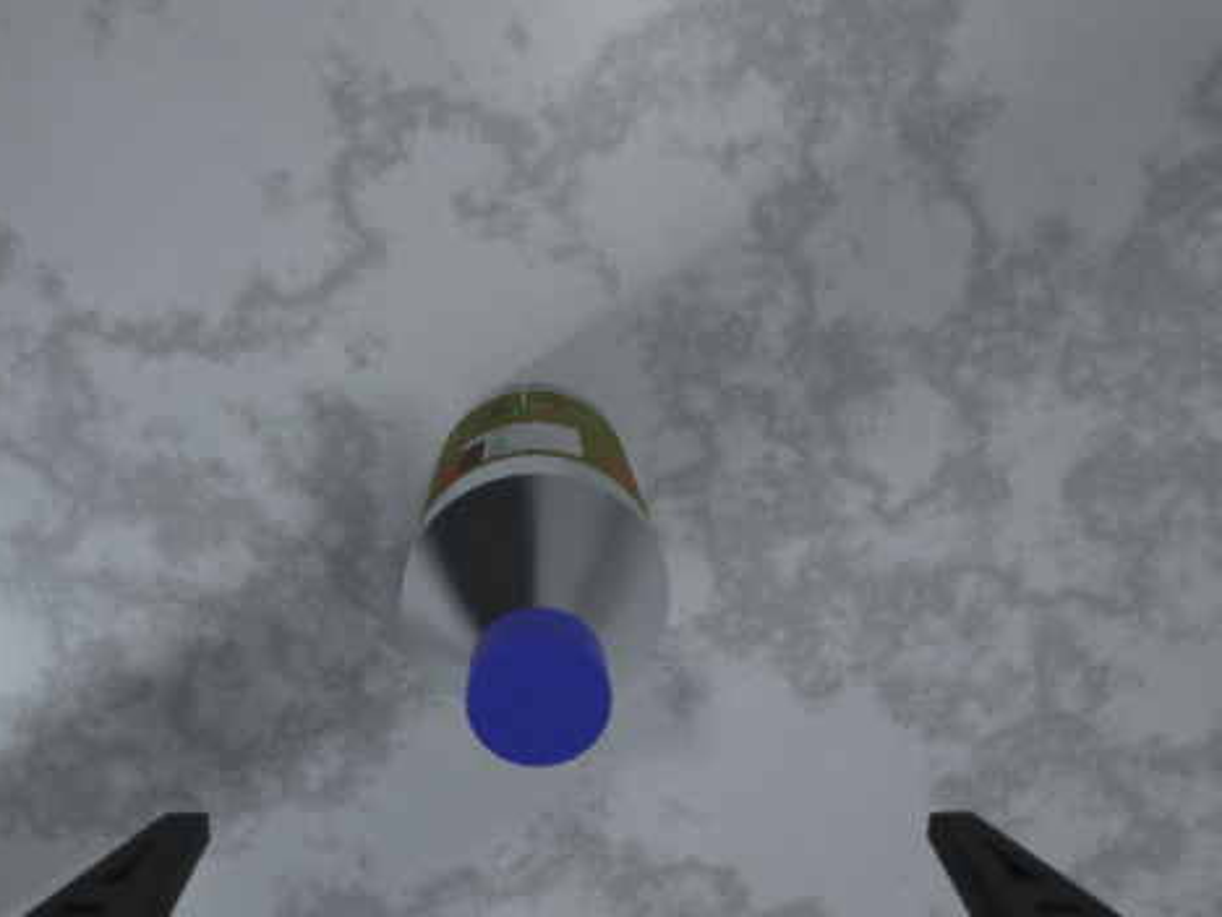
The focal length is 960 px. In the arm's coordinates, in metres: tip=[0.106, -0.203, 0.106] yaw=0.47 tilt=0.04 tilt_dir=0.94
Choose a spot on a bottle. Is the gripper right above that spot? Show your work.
Bottle: pixel (533, 573)
Going straight down, the gripper lands at: (556, 652)
Error right in the image ≈ -0.004 m
Error up in the image ≈ 0.008 m
Image right, in the arm's axes = (cos(yaw), sin(yaw)) = (cos(0.47), sin(0.47)) = (0.892, 0.453)
Image up, in the arm's axes = (-sin(yaw), cos(yaw)) = (-0.453, 0.892)
Move = error right · image right + error up · image up = -0.004 · (0.892, 0.453) + 0.008 · (-0.453, 0.892) = (-0.007, 0.005) m
Goal = tip + move = (0.106, -0.203) + (-0.007, 0.005) = (0.099, -0.198) m
Length of the move = √((-0.007)² + 0.005²) = 0.009 m
Lined up (within 0.02 m)? 0.009 < 0.02, so yes
